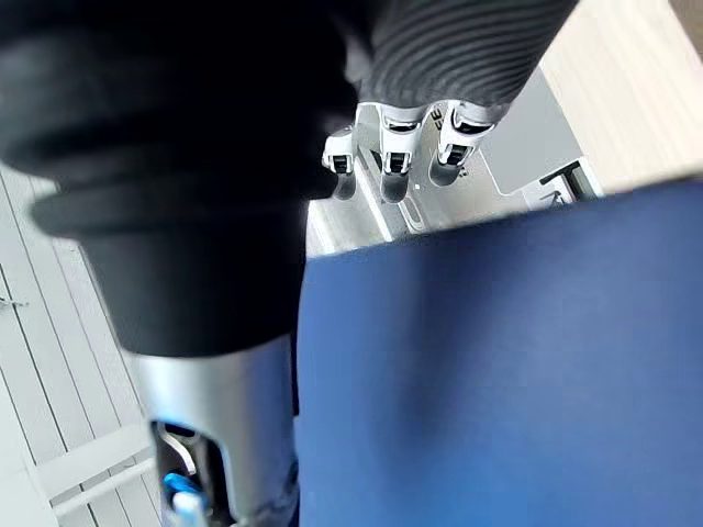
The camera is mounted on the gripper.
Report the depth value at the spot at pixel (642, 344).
72 mm
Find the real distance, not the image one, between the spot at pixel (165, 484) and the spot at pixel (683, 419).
117 mm
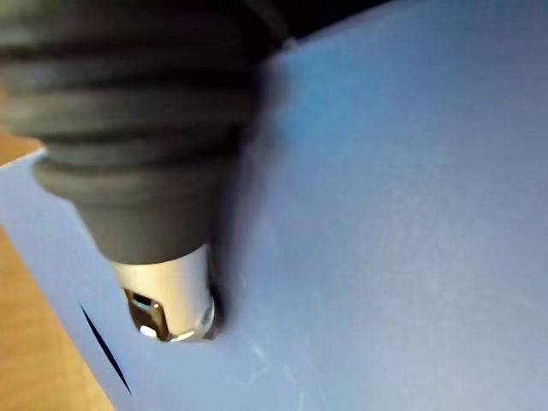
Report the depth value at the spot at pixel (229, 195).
78 mm
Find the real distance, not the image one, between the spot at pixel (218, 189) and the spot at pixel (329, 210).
31 mm
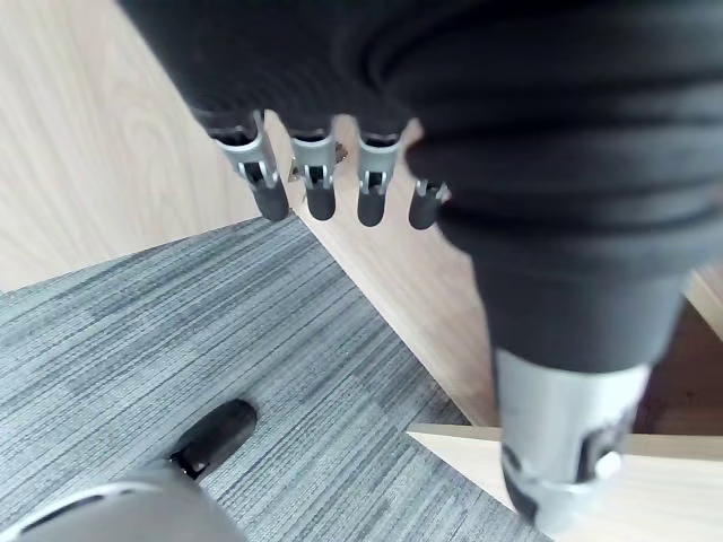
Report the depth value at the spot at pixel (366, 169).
145 mm
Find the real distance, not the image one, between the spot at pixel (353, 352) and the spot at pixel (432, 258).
231 mm
